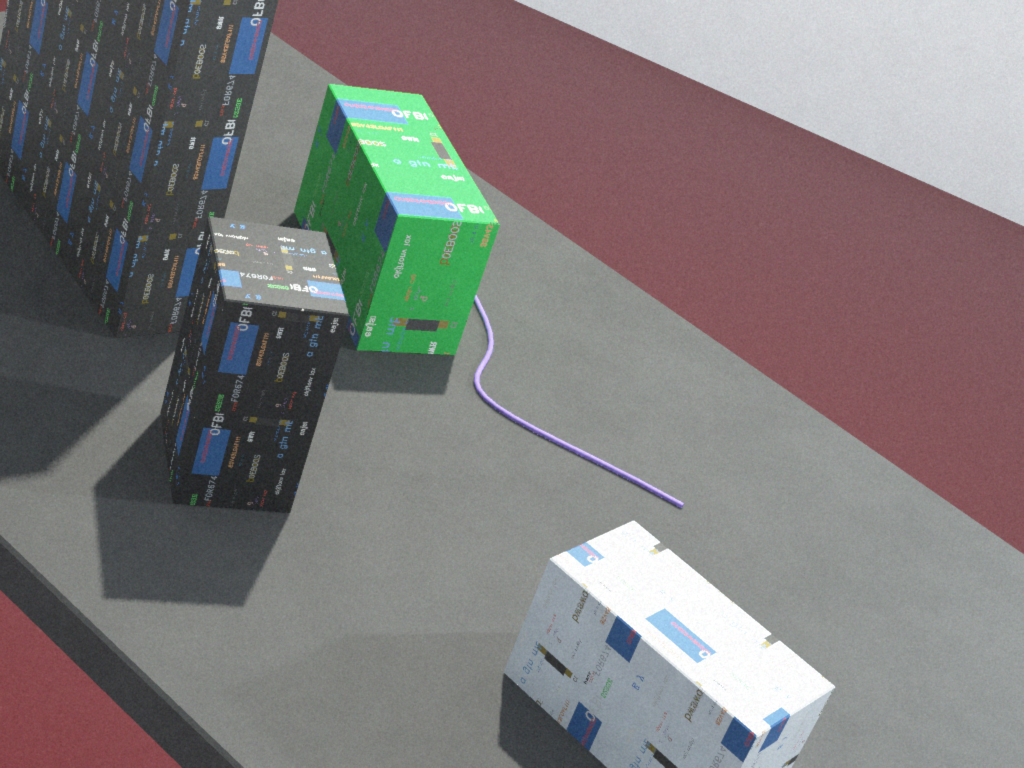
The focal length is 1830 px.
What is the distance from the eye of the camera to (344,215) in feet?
3.745

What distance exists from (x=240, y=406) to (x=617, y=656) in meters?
0.227

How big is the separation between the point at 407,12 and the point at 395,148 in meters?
2.914

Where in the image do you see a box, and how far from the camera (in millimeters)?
(660, 663), 841 millimeters

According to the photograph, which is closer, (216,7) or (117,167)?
(216,7)

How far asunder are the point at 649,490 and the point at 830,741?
20.1 centimetres

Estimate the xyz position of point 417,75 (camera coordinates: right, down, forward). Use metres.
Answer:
(-0.192, -0.627, 3.712)

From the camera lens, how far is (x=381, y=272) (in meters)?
1.083

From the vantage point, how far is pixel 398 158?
1.121 meters

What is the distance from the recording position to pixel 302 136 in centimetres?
132.3

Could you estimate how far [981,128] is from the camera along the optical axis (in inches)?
156.05

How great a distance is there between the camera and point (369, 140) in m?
1.129

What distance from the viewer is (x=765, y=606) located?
1.026 metres

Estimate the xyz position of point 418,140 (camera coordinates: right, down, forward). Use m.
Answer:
(-0.059, -0.153, 1.149)

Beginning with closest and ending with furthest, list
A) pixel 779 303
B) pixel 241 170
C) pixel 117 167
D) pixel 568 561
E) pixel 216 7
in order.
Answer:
pixel 568 561 → pixel 216 7 → pixel 117 167 → pixel 241 170 → pixel 779 303

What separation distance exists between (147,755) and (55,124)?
3.625 ft

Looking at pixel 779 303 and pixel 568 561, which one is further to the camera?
pixel 779 303

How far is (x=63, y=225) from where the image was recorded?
42.81 inches
